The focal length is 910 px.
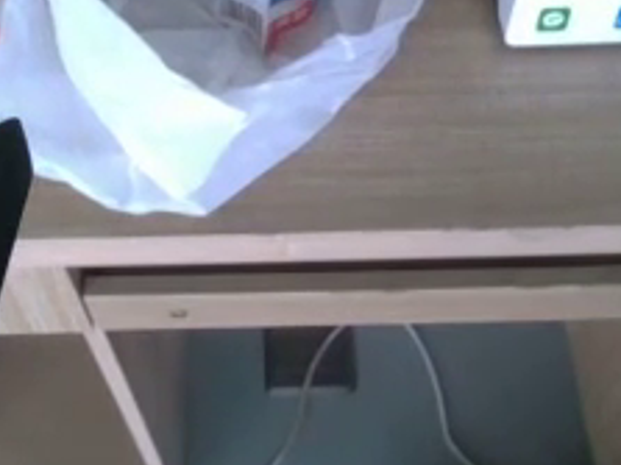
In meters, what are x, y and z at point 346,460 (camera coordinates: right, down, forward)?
(0.037, 0.257, 1.065)

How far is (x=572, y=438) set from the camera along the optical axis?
1088 millimetres

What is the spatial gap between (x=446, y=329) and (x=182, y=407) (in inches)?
13.24

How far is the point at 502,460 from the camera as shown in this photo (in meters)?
1.072

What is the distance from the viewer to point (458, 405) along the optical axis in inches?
43.36

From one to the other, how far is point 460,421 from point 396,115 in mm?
685

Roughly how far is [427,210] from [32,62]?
0.650ft

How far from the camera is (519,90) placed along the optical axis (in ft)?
1.605

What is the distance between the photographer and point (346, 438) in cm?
107.8

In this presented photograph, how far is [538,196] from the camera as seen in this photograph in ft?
1.487

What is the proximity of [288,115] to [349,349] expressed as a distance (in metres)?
0.735

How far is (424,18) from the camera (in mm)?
516

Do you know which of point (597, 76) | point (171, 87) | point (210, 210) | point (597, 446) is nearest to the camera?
point (171, 87)

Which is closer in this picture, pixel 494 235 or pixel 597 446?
pixel 494 235

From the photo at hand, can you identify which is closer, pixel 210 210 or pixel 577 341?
pixel 210 210

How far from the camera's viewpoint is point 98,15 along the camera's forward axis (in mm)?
382

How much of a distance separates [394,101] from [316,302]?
0.127 meters

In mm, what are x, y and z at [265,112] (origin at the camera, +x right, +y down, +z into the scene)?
(-21, -52, 406)

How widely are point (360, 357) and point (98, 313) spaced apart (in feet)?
2.043

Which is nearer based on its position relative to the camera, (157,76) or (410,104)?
(157,76)

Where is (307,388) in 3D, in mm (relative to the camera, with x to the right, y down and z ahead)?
(-7, 183, 1103)

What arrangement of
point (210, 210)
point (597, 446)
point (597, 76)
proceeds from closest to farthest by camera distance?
point (210, 210) → point (597, 76) → point (597, 446)

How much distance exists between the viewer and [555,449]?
42.50 inches
